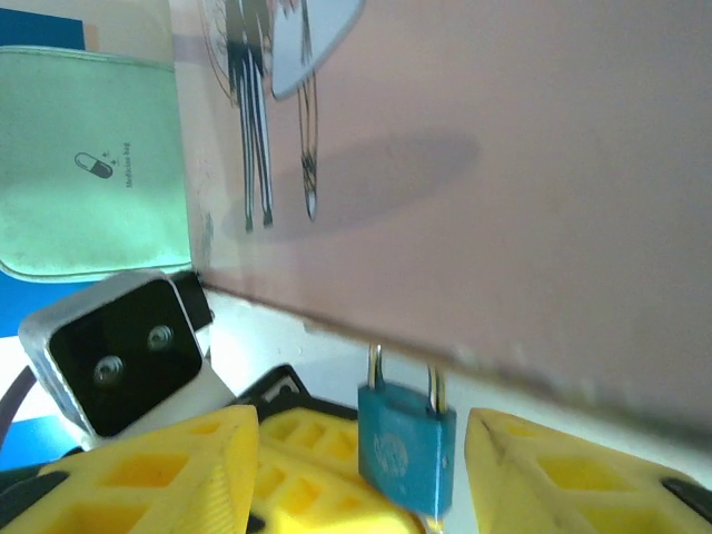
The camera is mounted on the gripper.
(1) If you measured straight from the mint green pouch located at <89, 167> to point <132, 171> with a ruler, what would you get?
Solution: 0.044m.
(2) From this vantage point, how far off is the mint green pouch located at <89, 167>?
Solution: 0.491m.
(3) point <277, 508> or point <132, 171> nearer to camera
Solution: Point <277, 508>.
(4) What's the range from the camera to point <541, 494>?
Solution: 0.060m.
